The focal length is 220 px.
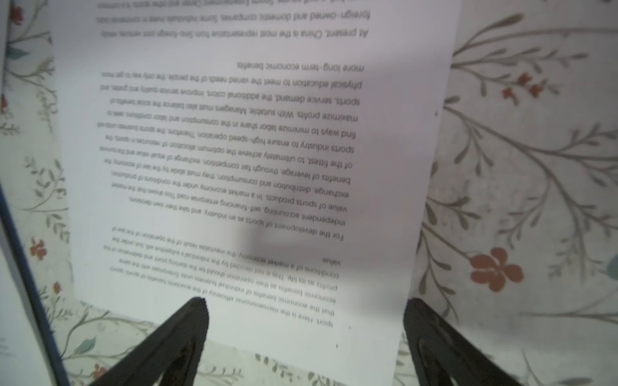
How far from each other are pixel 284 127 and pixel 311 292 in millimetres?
78

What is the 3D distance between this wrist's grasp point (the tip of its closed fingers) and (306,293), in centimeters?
1.7

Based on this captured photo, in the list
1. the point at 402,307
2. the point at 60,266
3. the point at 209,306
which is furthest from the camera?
the point at 60,266

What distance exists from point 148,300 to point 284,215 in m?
0.107

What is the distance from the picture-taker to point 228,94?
10.5cm

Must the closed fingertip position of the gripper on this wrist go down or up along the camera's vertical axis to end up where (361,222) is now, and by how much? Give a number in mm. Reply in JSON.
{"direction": "up", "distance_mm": 35}

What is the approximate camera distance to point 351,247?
10.3 centimetres

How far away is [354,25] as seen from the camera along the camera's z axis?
0.293 ft

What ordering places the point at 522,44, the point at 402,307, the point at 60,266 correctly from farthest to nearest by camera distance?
the point at 60,266
the point at 402,307
the point at 522,44

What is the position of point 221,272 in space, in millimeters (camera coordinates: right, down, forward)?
(-48, 45, 121)

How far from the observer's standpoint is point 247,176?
0.109m

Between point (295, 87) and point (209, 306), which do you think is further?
point (209, 306)

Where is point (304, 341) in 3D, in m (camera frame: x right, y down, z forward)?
(-0.001, 0.077, 0.116)

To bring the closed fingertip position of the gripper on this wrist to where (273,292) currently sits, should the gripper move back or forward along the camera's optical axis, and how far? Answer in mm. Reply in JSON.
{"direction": "forward", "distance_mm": 21}

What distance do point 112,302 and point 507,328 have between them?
0.224 metres

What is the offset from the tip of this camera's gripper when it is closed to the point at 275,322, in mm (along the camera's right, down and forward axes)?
(-17, 19, 24)

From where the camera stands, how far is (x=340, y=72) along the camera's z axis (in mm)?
93

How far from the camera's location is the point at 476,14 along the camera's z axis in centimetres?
8.0

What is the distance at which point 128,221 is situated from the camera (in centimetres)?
13.0

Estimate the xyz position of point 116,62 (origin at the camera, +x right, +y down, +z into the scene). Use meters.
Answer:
(-0.104, -0.064, 0.116)

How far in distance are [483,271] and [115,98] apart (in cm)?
20.2

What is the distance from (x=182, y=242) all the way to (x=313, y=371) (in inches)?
3.92

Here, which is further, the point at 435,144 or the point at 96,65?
the point at 96,65

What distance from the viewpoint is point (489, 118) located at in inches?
3.31

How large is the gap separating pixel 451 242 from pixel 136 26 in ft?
0.596

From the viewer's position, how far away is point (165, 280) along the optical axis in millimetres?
131

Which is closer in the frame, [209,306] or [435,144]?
[435,144]
